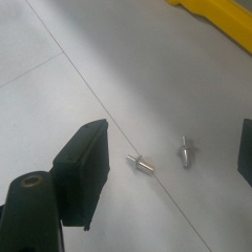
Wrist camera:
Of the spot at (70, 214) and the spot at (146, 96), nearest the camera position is the spot at (70, 214).
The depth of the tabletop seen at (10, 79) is 18 centimetres.
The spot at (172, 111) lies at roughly 14 centimetres from the camera.
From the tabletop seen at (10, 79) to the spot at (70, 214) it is 14 centimetres.
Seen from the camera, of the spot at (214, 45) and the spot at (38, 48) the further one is the spot at (38, 48).
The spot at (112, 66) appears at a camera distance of 17 centimetres.
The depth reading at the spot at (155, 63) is 16 centimetres.
